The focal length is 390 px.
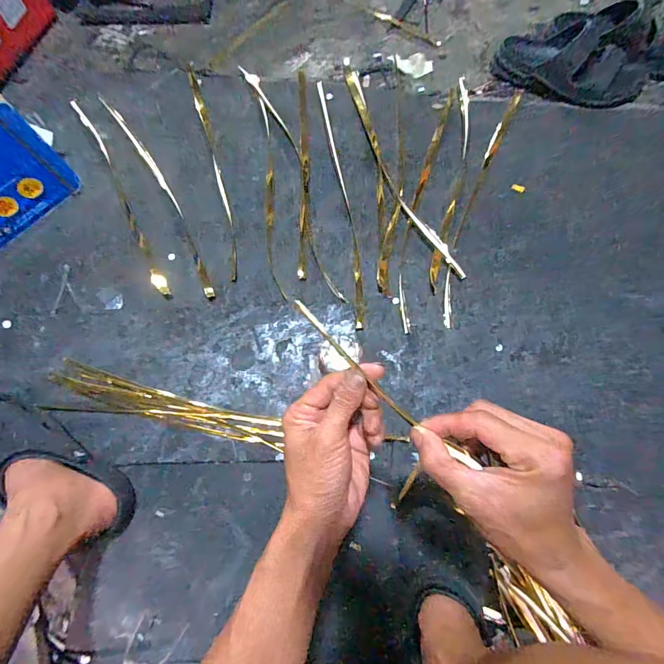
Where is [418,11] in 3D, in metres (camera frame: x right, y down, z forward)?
(0.185, -0.684, 0.829)

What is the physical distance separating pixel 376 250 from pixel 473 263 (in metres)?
0.167

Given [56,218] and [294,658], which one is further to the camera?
[56,218]

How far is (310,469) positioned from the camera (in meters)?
0.286

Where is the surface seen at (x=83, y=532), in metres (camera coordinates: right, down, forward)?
(-0.296, 0.239, 0.463)

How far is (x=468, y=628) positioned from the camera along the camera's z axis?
42.4 centimetres

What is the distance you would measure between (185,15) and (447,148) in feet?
2.030

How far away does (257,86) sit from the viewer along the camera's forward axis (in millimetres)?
739

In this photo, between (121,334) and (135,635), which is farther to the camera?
(121,334)

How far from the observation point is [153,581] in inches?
20.67

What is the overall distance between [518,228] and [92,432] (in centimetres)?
74.5

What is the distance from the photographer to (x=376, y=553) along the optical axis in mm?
537

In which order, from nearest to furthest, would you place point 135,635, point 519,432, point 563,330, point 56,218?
point 519,432, point 135,635, point 563,330, point 56,218

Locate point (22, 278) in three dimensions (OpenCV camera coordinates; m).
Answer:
(-0.518, -0.089, 0.650)

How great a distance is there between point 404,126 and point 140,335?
0.590 m

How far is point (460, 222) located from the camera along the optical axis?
66.8 centimetres

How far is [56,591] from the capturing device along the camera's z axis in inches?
20.11

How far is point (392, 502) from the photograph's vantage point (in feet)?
1.838

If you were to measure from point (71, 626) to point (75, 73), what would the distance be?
0.956 metres

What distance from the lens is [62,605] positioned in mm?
508

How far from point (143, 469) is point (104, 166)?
54.2cm

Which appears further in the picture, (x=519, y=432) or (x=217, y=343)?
(x=217, y=343)

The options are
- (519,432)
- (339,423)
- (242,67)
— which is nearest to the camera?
(519,432)
